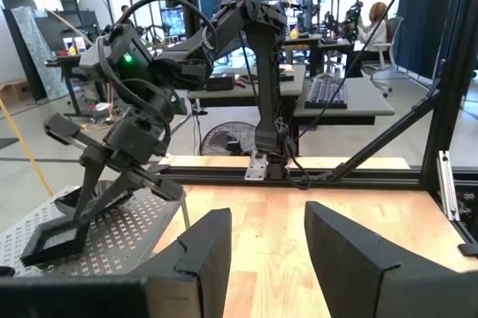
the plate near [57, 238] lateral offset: 231 millimetres left.
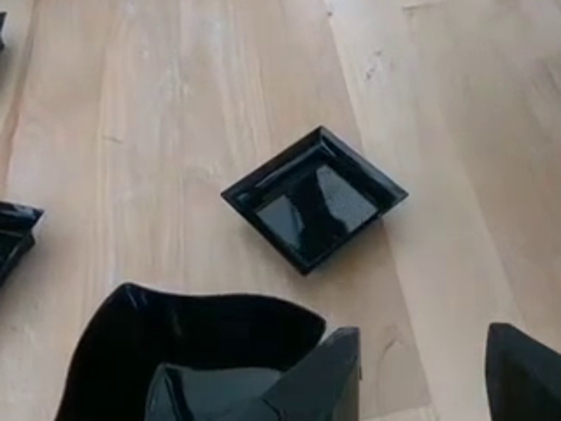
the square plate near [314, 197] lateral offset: 35 millimetres left.
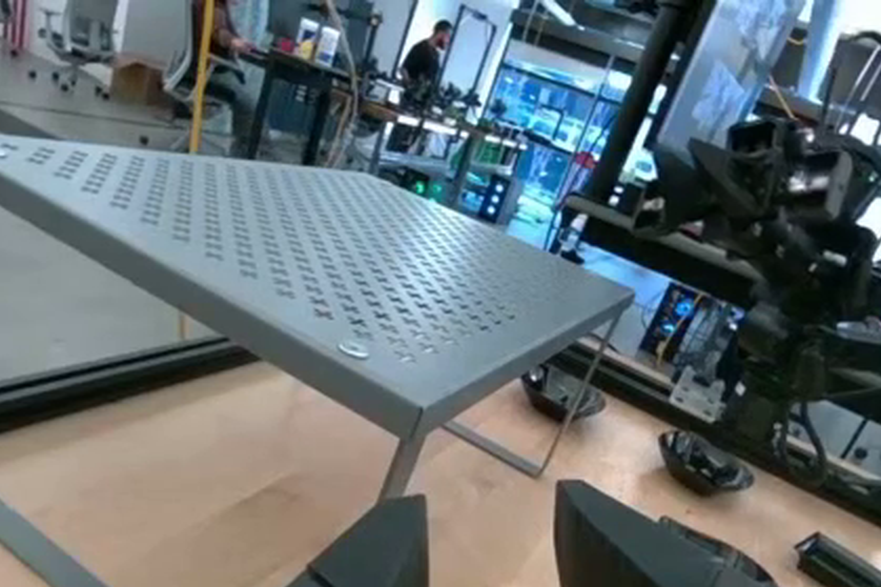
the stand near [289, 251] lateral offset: 63 millimetres left.
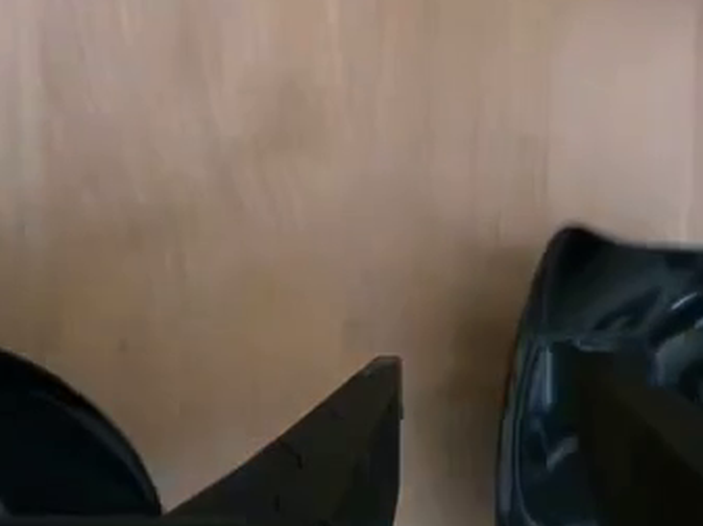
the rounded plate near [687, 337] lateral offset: 47 millimetres right.
